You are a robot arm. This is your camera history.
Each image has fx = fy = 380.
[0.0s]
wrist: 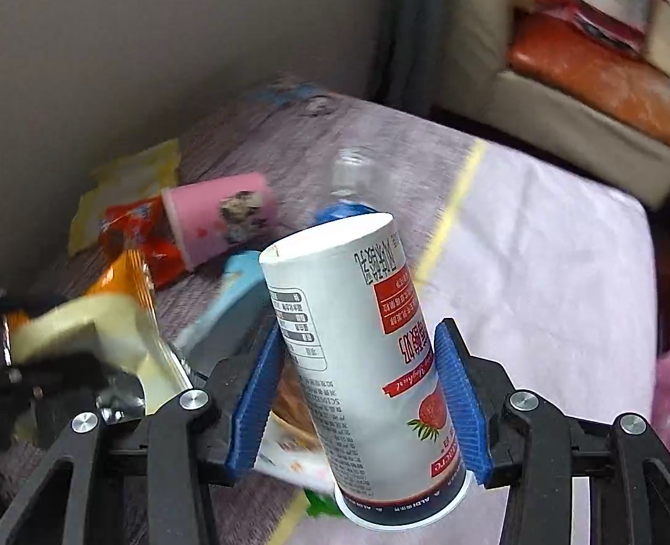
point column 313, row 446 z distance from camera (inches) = 8.7
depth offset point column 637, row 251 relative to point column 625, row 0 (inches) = -14.2
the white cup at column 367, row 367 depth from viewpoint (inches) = 4.1
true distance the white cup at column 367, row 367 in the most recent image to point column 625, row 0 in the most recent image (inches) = 54.0
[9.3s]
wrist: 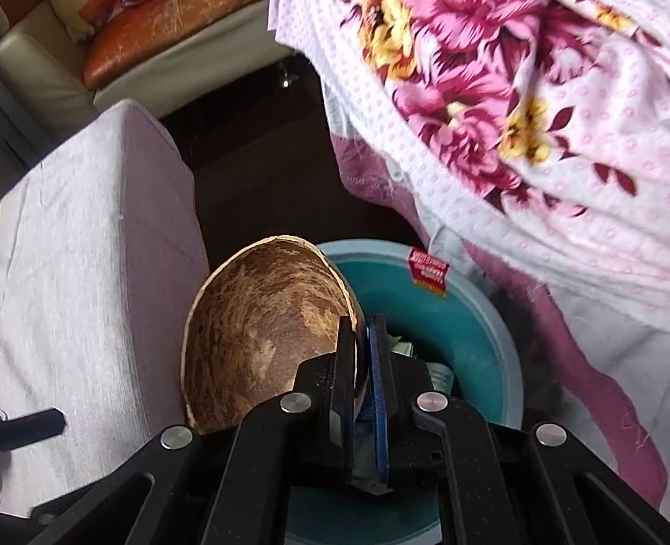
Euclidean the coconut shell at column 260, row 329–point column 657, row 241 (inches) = 7.0
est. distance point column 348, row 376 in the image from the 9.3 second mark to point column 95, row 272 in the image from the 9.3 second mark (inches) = 10.6
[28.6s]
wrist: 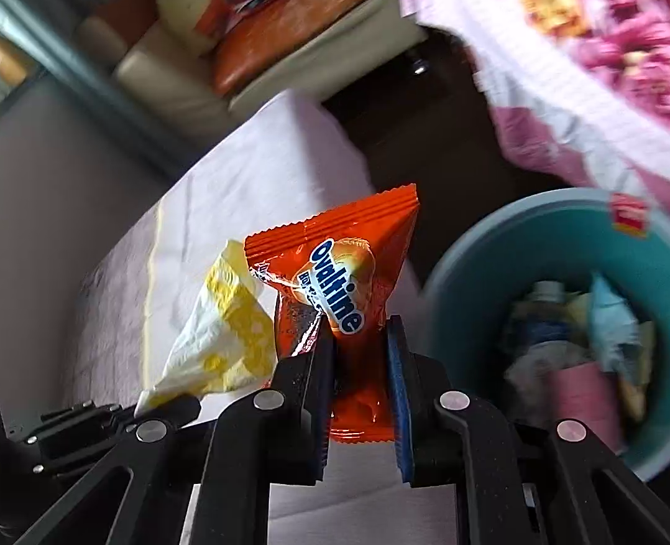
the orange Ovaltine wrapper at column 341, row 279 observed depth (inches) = 4.2
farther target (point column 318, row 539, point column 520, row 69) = point column 520, row 69
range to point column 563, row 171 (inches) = 20.2
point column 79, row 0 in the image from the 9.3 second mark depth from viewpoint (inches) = 32.9
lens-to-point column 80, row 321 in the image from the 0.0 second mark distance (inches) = 5.8
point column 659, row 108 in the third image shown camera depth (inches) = 6.5
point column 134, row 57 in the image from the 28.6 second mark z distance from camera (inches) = 34.1
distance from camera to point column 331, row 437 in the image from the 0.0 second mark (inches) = 4.6
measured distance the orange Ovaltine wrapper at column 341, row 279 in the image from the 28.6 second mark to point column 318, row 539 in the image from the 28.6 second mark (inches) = 7.3
